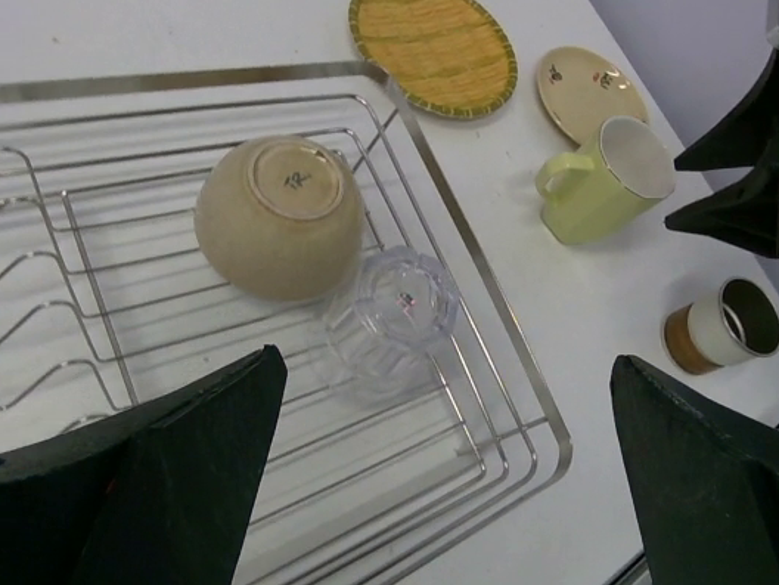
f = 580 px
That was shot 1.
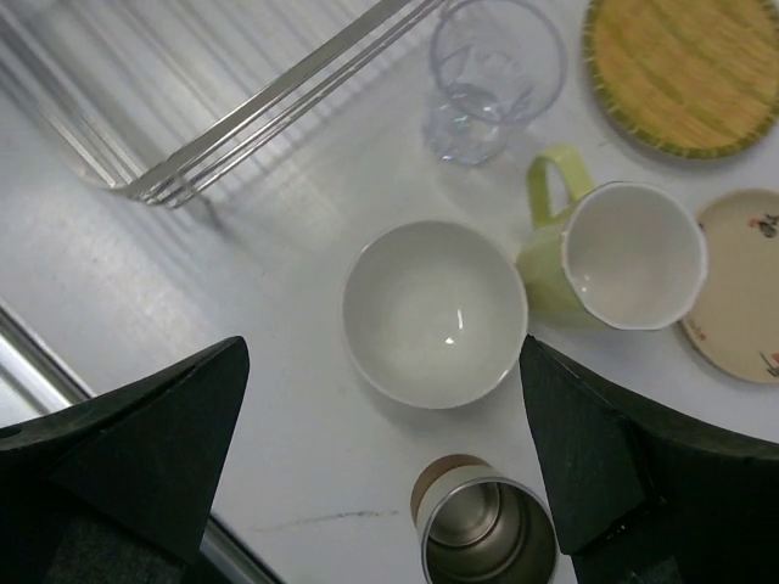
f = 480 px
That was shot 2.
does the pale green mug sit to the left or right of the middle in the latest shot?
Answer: right
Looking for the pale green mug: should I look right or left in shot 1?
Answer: right
